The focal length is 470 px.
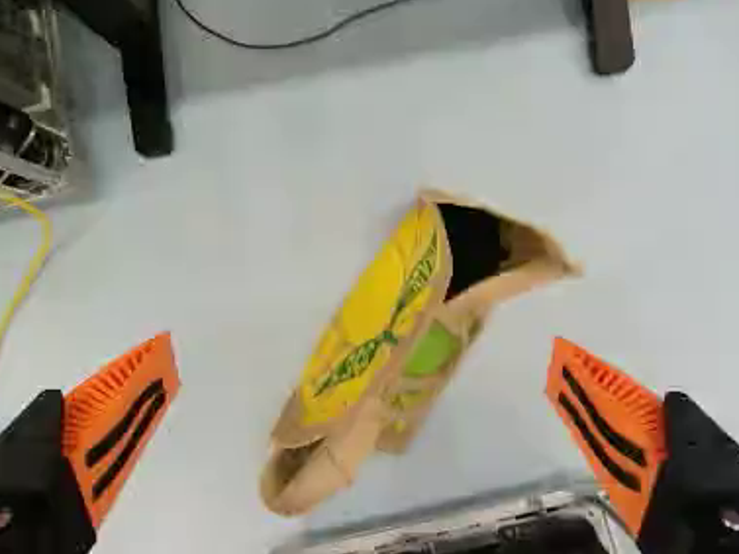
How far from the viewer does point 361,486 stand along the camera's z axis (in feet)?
2.809

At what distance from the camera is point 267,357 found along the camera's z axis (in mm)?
873

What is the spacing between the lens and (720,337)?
2.726 ft

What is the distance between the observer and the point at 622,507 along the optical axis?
0.137m

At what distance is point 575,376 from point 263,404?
2.561ft

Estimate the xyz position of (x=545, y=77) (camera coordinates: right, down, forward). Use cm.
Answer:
(33.1, -37.4, 86.2)

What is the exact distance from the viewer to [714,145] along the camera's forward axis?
0.843 metres

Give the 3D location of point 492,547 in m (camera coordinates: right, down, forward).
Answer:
(0.191, 0.418, 0.754)

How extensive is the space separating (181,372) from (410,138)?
24.25 inches

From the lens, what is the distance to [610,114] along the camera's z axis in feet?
2.801

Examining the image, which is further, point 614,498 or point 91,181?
point 91,181

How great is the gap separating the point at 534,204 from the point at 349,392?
0.494 meters

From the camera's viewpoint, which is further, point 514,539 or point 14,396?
point 14,396

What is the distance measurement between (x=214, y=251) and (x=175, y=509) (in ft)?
1.567

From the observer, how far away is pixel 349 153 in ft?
2.876

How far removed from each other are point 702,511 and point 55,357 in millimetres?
1049

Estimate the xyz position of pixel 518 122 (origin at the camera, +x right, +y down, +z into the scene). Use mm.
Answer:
(278, -288, 862)

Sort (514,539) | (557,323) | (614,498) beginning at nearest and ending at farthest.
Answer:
1. (614,498)
2. (514,539)
3. (557,323)

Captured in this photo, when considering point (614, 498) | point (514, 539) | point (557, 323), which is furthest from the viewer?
point (557, 323)

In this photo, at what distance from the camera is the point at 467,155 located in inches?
34.04

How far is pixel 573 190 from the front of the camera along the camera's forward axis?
853mm

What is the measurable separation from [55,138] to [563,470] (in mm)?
1078

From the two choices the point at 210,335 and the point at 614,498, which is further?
the point at 210,335
